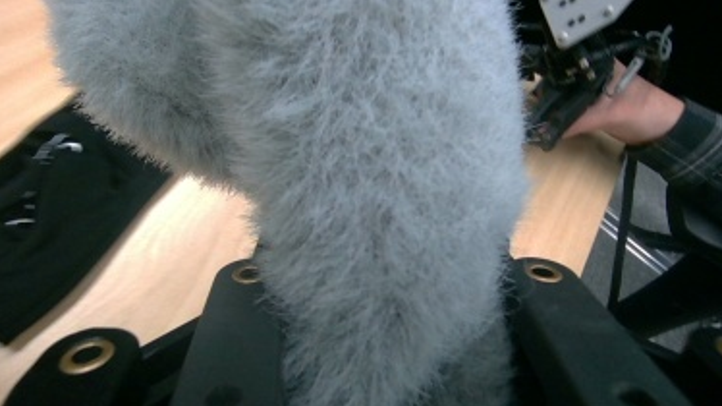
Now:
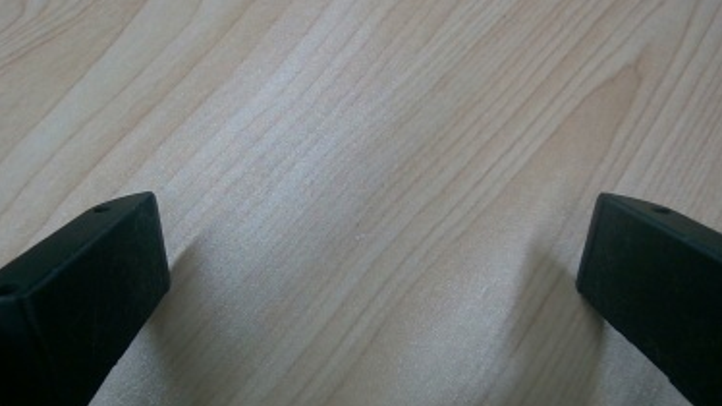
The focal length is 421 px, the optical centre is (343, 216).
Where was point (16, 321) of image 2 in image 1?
on the gripper
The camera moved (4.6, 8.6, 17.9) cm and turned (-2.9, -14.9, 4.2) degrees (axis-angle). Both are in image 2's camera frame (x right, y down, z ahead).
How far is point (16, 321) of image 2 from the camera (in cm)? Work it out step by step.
Same point in image 1: it moves with the camera, so can't triangulate
Estimated depth ≈ 5.0 cm
